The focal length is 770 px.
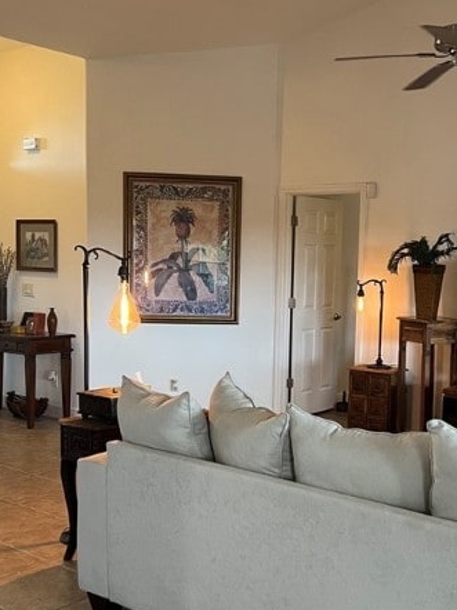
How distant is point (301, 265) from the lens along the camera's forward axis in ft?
21.8

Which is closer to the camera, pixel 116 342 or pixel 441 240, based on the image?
pixel 441 240

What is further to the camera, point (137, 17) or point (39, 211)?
point (39, 211)

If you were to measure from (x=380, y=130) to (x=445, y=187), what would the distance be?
70 cm

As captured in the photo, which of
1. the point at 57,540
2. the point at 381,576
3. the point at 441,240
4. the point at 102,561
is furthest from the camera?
the point at 441,240

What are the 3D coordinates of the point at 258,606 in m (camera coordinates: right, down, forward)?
(0.10, 1.01, 2.54)

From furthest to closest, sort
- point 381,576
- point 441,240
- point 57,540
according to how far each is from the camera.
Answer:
point 441,240
point 57,540
point 381,576

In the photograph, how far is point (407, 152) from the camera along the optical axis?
5744 millimetres

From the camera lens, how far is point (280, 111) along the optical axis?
6.35 m

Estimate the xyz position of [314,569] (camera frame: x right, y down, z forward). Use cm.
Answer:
(27, 83, 239)

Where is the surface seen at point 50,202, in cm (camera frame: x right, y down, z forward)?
(-162, -93, 719)

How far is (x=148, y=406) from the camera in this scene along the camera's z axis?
9.79 ft

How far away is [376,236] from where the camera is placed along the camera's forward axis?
5.95m

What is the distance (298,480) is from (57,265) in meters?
5.03

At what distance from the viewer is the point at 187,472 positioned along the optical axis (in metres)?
2.74

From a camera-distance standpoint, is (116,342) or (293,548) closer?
(293,548)

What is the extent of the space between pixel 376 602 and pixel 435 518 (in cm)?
32

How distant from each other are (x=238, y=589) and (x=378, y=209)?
3909 millimetres

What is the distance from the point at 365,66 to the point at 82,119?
2489 millimetres

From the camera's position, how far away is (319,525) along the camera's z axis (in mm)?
2376

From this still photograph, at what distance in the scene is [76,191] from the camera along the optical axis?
6.93 metres

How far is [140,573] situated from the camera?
2899 mm

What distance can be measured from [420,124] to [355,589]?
13.7ft
